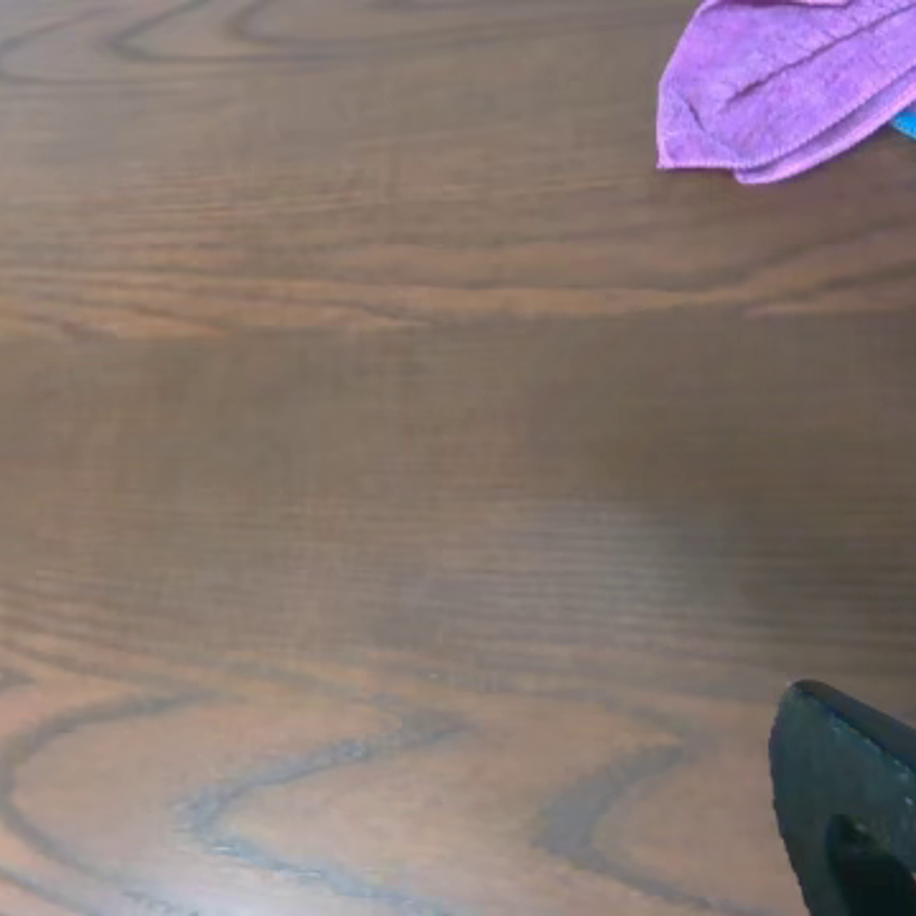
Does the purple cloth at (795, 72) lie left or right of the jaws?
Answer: right
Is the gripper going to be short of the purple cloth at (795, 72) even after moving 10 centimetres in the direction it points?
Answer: Yes.
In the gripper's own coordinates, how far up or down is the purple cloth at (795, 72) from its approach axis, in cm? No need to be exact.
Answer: up 7
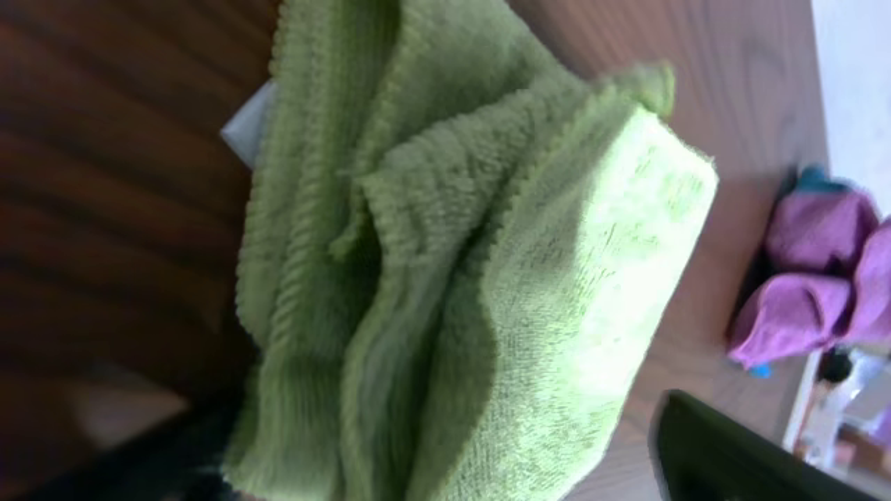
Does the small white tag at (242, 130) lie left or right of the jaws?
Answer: left
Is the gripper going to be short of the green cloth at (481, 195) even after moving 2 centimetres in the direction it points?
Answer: No.
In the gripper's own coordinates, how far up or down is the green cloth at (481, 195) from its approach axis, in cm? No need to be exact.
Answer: up 4
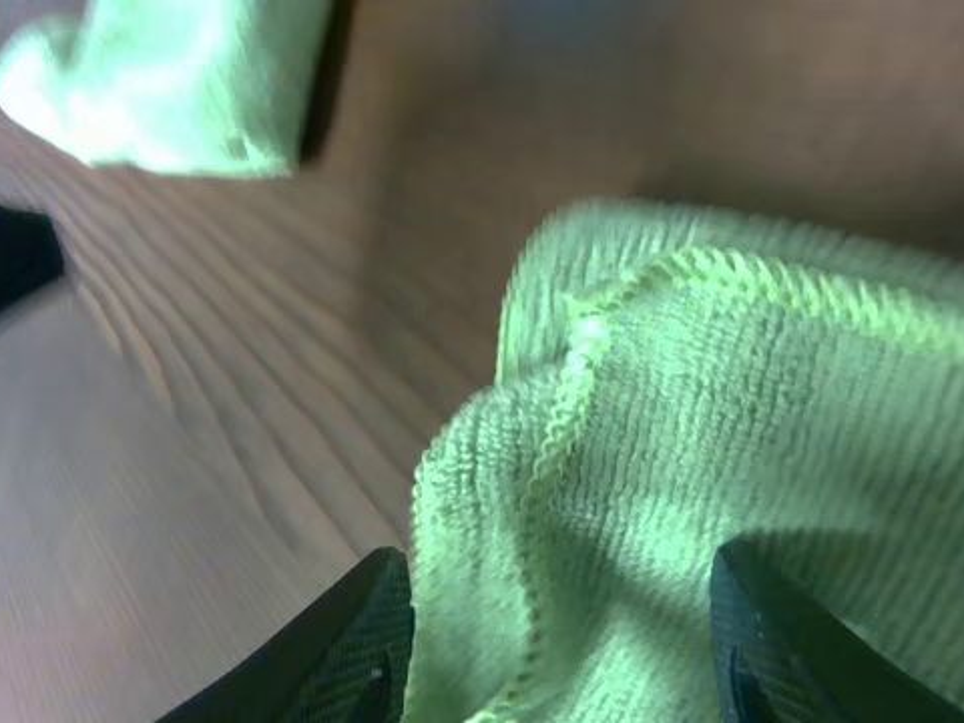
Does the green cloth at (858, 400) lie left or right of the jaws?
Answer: right
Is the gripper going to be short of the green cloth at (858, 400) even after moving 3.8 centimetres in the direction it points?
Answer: No.
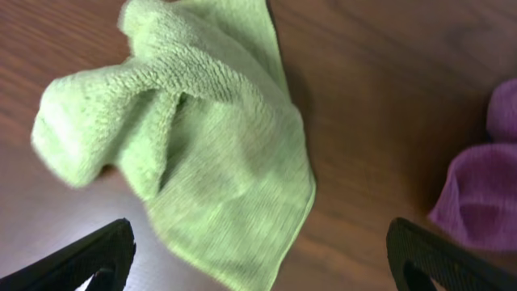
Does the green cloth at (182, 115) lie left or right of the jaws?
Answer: left
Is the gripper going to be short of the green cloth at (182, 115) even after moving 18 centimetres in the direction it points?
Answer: No.
